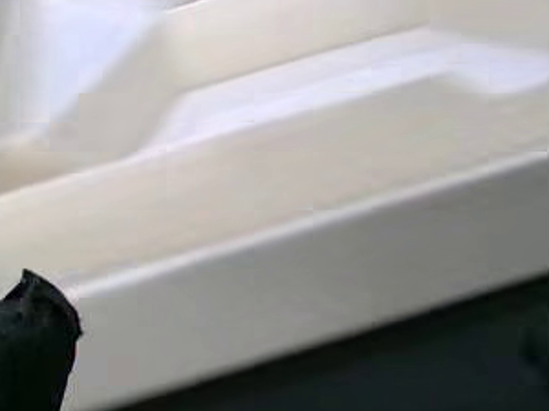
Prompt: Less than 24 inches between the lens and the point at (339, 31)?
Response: yes

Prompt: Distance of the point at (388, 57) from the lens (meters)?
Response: The depth is 0.270 meters.

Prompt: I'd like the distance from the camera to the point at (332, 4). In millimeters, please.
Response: Close to 277 millimeters.

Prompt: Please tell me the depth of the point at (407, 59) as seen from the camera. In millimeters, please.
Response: Depth: 267 millimeters.

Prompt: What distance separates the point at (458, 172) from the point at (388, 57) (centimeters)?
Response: They're about 13.1 centimeters apart.

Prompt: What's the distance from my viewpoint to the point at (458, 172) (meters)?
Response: Roughly 0.148 meters from the viewpoint.

